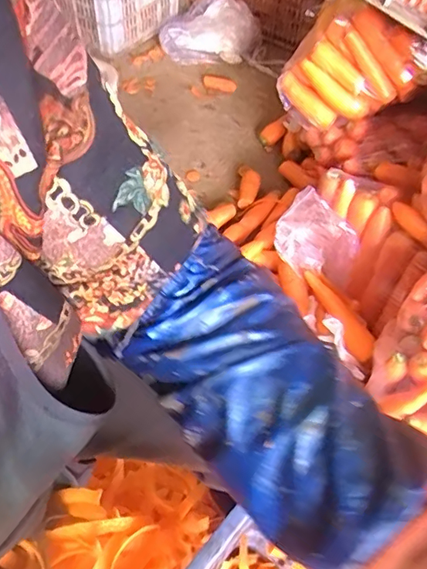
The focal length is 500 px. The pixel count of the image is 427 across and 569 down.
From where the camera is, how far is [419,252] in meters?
0.827

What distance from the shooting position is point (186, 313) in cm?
29.8

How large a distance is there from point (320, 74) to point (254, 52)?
761mm

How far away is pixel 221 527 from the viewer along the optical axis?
474 millimetres

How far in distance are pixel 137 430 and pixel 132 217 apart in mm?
205

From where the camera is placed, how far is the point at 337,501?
0.247 metres

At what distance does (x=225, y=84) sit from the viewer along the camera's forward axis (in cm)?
143.0

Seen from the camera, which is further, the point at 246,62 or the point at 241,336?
the point at 246,62

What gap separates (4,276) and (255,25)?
1.527m

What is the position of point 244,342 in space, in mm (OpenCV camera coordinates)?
(18, 34, 290)

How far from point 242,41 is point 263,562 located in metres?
1.375

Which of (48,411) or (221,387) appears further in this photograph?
(221,387)

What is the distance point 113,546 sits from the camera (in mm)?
482

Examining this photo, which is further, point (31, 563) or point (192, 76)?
point (192, 76)

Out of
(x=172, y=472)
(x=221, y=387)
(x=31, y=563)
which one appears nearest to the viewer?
(x=221, y=387)

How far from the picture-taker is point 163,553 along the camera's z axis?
50.8 cm

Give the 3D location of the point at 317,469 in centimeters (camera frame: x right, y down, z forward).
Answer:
(5.5, 9.9, 26.4)

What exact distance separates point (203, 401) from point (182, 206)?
113 mm

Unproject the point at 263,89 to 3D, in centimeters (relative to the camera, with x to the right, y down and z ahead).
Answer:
(13.1, -51.2, 136.9)

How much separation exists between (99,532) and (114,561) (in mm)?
35

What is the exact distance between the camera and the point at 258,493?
0.286 meters

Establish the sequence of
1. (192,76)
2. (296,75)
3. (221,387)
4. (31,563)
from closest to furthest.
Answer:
(221,387)
(31,563)
(296,75)
(192,76)

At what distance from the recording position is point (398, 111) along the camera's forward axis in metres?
0.975
